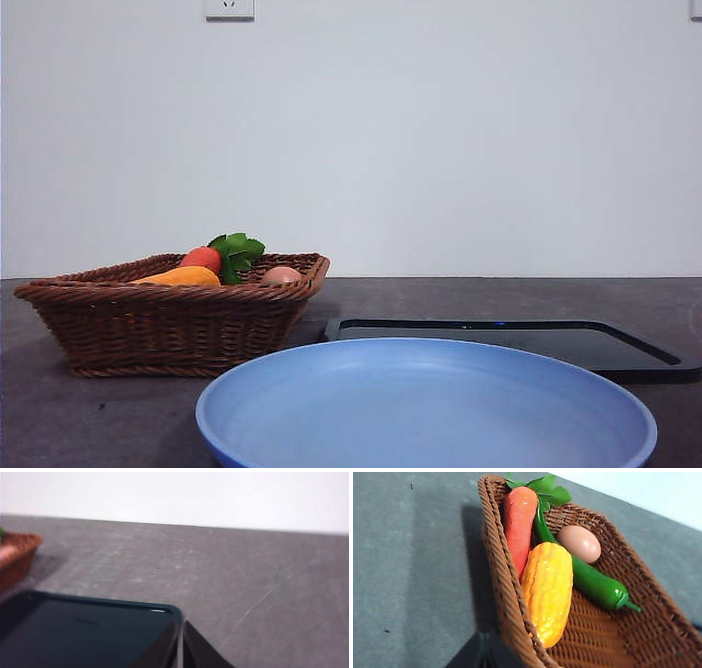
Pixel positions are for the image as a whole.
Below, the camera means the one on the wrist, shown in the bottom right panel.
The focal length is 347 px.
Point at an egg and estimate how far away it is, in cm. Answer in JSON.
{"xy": [579, 543], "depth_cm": 43.7}
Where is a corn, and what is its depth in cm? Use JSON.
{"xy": [547, 591], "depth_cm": 29.3}
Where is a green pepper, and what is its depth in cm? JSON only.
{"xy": [591, 582], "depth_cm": 38.2}
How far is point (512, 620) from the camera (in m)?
0.237
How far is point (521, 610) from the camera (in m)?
0.246
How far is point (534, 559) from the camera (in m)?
0.336
